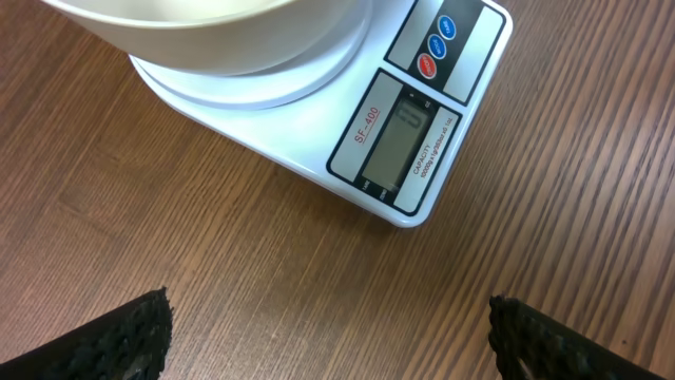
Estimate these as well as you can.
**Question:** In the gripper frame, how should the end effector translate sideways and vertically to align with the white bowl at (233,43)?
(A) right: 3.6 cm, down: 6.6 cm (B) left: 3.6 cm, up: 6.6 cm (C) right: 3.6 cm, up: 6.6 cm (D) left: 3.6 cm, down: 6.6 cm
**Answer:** B

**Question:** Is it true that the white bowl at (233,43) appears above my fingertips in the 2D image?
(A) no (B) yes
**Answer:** B

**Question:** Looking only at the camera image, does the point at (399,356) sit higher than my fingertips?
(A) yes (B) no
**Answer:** B

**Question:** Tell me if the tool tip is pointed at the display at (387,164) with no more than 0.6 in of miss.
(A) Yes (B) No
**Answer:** B

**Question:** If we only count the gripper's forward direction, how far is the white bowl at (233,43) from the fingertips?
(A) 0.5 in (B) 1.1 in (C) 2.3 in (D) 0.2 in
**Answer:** C

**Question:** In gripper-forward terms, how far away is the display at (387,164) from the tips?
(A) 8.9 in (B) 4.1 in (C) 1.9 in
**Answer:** B

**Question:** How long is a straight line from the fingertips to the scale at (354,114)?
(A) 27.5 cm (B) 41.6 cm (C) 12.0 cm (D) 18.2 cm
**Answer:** C

